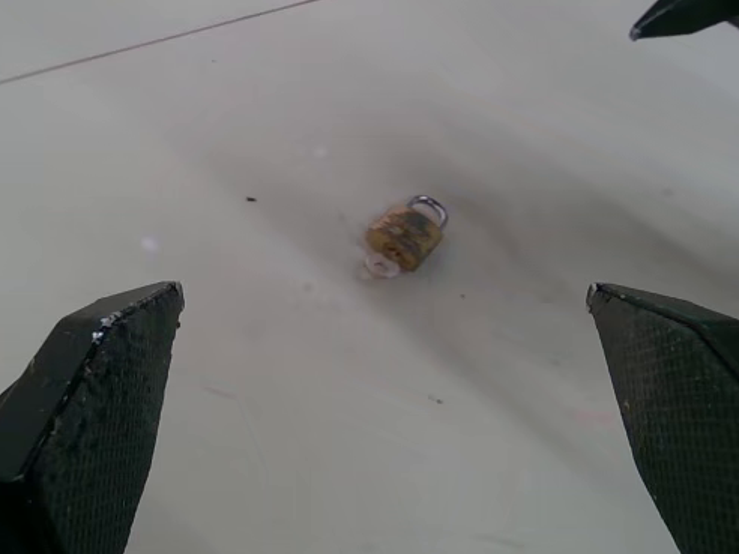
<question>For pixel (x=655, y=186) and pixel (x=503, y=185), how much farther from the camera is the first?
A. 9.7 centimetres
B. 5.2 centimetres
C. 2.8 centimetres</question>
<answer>B. 5.2 centimetres</answer>
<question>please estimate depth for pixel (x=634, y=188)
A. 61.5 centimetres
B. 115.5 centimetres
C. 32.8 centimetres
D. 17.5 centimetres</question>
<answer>C. 32.8 centimetres</answer>
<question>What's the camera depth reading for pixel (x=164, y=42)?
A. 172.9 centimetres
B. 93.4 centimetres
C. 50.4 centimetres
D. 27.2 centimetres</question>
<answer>D. 27.2 centimetres</answer>
